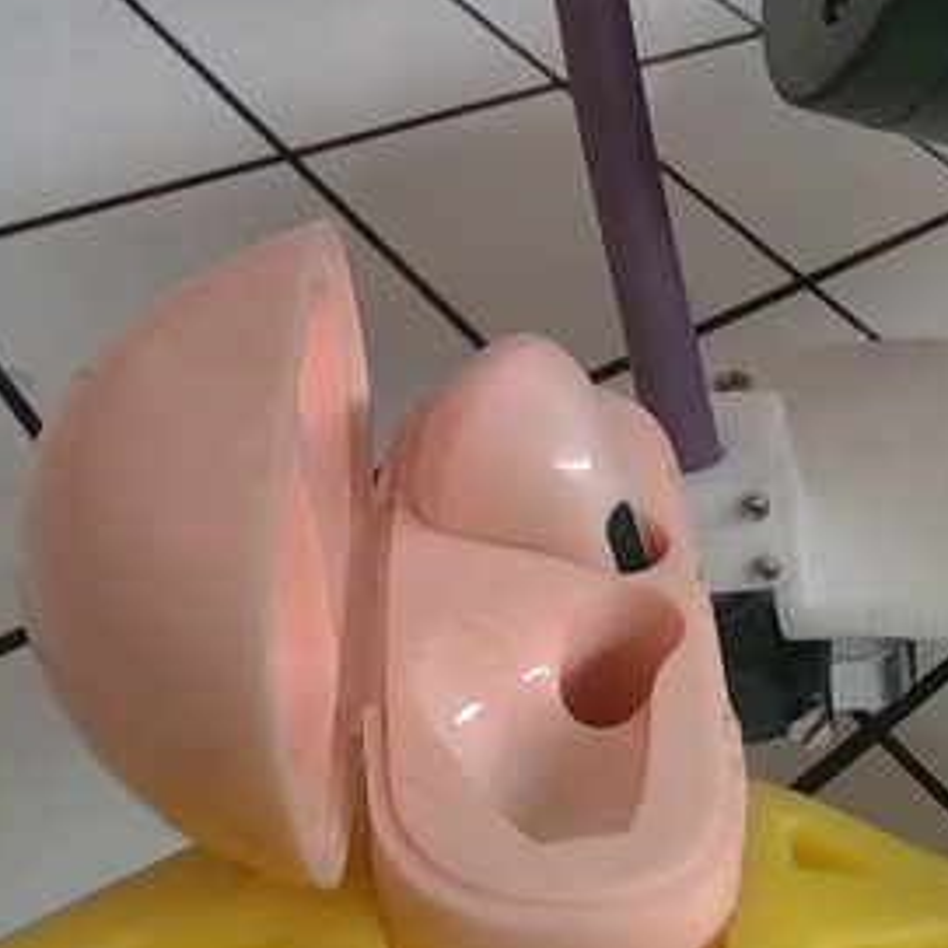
Can you estimate how wide the pink charging case actually is (inches)?
=> 1.7
What is the distance between the pink charging case located at column 281, row 634 and the seated pink earbud located at column 522, row 470, measured point to point (inches)?
=> 1.0
How far off is the seated pink earbud located at column 522, row 470 from whoever took this picture (inches)?
=> 3.4
